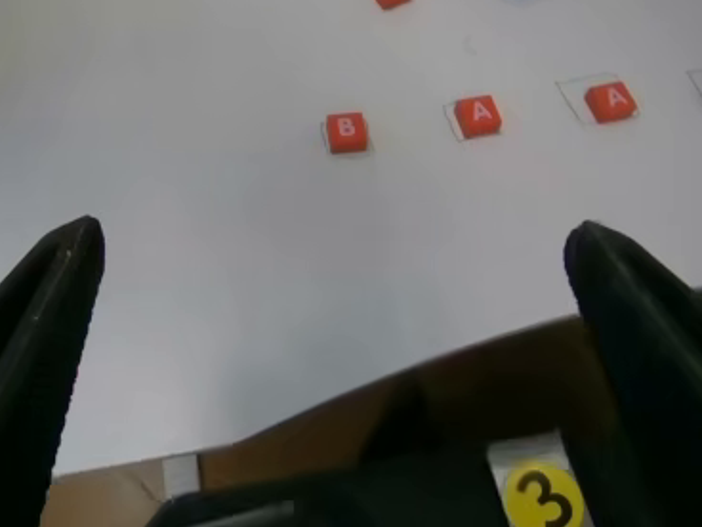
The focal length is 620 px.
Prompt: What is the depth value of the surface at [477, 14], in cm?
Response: 60.0 centimeters.

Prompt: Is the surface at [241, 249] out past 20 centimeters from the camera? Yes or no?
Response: Yes.

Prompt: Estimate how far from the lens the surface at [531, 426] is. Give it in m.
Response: 0.464 meters.

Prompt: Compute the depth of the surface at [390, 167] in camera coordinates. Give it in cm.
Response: 51.9 centimeters.

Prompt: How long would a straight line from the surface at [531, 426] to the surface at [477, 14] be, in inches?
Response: 15.0 inches.

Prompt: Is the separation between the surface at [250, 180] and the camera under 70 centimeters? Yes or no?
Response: Yes.

